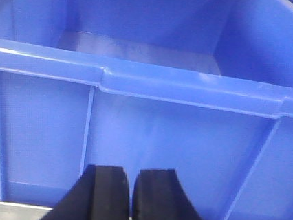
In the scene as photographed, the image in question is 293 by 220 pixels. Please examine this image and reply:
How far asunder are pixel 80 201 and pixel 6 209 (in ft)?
0.787

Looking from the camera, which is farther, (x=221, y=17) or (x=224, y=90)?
(x=221, y=17)

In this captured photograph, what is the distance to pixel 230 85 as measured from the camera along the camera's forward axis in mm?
232

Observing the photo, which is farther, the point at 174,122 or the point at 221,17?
the point at 221,17

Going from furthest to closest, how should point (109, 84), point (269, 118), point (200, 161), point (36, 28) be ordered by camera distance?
point (36, 28) → point (200, 161) → point (269, 118) → point (109, 84)

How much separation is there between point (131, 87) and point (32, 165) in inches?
5.02

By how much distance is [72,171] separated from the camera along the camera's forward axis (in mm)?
289

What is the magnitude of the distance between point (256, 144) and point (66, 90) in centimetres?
15.0

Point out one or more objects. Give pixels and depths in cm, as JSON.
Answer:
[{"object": "large blue bin", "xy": [137, 129], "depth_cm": 26.0}]

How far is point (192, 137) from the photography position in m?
0.267

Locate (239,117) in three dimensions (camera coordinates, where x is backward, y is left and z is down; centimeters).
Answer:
(-25.4, -6.8, 0.5)

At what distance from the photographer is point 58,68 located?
216 millimetres

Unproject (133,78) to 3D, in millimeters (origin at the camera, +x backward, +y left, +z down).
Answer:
(-217, 9, -20)

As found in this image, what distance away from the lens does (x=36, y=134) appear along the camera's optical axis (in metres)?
0.266

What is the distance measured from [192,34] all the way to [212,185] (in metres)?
0.439

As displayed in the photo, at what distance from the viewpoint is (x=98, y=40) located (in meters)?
0.654

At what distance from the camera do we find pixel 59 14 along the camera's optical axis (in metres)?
0.582

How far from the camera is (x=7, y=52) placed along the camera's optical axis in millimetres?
210
